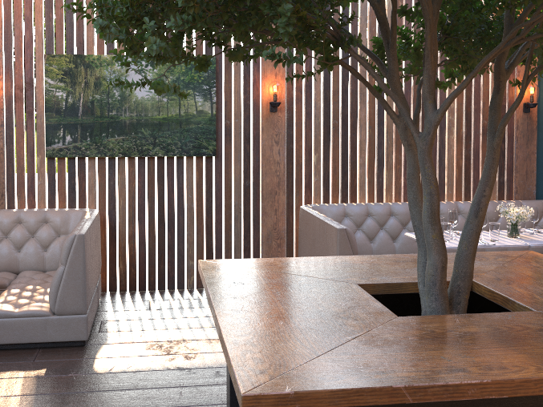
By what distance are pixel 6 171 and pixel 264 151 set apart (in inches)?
99.2

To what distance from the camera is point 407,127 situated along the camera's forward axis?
287 centimetres

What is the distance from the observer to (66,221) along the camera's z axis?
6.72m

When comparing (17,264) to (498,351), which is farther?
(17,264)

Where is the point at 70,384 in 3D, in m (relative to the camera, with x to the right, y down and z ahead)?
(-1.28, 1.16, 4.61)

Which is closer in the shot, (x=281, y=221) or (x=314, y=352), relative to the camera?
(x=314, y=352)

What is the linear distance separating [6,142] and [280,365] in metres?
5.51

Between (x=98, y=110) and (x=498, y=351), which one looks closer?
(x=498, y=351)

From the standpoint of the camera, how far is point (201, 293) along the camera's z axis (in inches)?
278

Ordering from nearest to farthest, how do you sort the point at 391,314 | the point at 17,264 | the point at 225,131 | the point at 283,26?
1. the point at 283,26
2. the point at 391,314
3. the point at 17,264
4. the point at 225,131

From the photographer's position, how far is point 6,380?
4692mm

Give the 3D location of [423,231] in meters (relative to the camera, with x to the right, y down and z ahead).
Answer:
(0.58, 0.11, 2.72)

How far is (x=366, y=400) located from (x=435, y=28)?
1366 mm

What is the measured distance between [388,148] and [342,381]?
5.70 metres

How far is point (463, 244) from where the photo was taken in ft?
9.11

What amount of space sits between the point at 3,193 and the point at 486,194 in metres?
5.30

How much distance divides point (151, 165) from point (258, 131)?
1.13m

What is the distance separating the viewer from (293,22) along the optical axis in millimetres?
2338

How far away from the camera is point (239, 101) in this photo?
7.09 meters

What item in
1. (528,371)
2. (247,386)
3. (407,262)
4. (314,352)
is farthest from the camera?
(407,262)

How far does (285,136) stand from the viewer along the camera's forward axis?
7.24 m

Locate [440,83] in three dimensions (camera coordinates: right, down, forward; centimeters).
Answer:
(78, -55, 326)

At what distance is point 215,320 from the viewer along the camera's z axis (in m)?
2.55
